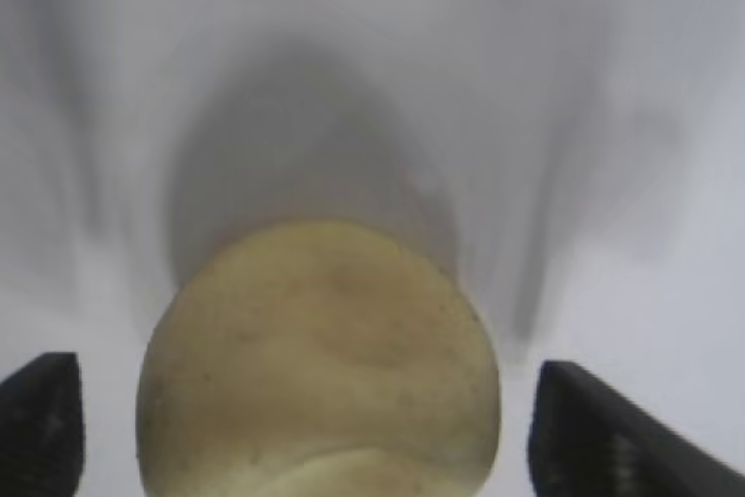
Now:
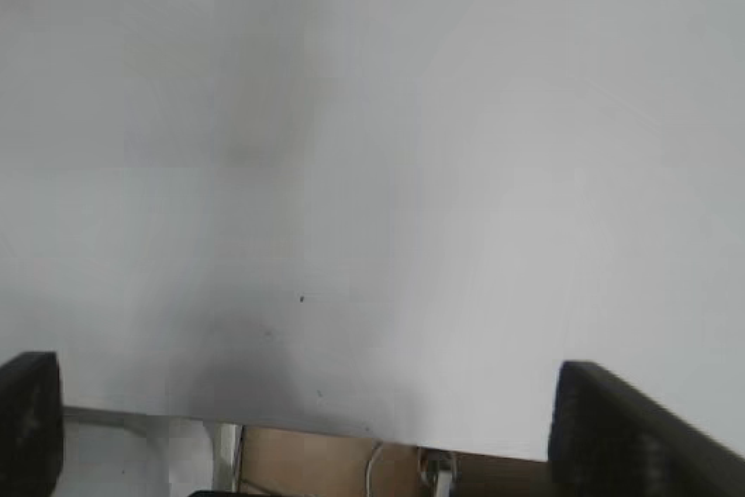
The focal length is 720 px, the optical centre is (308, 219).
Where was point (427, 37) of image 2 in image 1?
out of view
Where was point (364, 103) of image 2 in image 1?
out of view
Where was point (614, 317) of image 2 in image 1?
out of view
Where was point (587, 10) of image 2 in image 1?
out of view
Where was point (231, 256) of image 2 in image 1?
out of view
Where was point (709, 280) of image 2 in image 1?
out of view
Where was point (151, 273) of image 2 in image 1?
out of view
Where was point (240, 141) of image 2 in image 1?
out of view
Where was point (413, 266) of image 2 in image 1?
out of view
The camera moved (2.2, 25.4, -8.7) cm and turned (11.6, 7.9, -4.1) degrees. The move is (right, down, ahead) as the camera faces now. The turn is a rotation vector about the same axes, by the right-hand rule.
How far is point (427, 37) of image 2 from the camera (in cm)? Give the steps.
Match in image 1: out of view, so can't triangulate
Depth by eye ≈ 23.8 cm
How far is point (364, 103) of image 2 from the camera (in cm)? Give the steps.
Match in image 1: out of view, so can't triangulate
Depth by eye ≈ 24.1 cm
